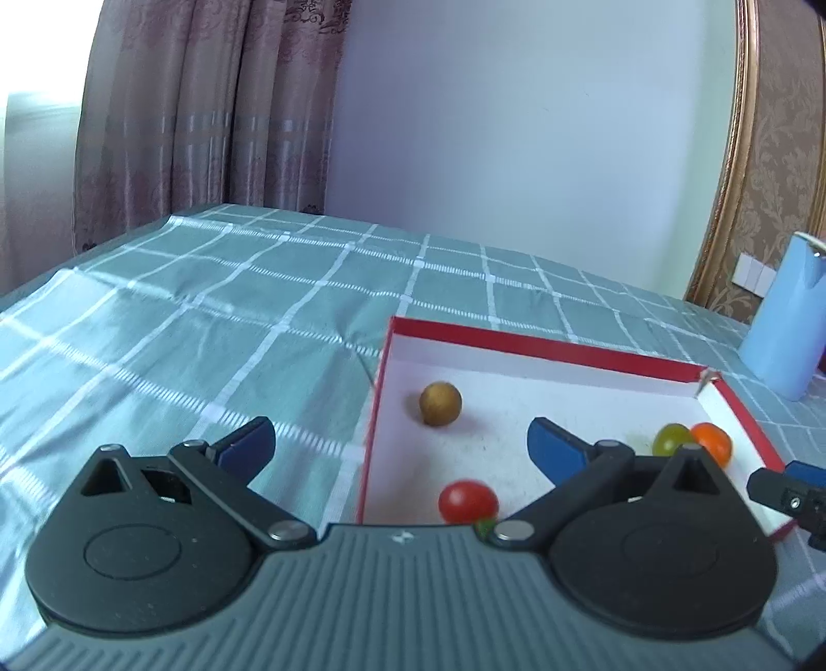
The distance of the yellowish fruit at pixel x=440, y=401 from the red-rimmed white tray at pixel x=511, y=378 is about nine centimetres.
Seen from the camera, the red-rimmed white tray at pixel x=511, y=378 lies at a depth of twenty-nine centimetres.
The green tomato at pixel x=672, y=436 sits twenty-one centimetres from the camera.
